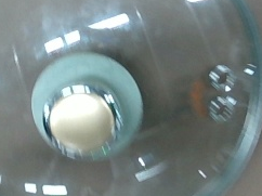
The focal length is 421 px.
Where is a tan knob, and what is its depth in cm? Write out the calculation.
Pixel: (81, 121)
Opposite edges: (49, 126), (113, 120)
Span in pixels = √((113 − 49)² + (126 − 120)²) = 64 px
Real span ≈ 3.8 cm
Depth = focal length × real span ÷ span in pixels = 421 × 3.8 ÷ 64 = 25.0 cm
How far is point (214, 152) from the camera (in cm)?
29.6
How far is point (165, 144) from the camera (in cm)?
29.8
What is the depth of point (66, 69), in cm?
26.3
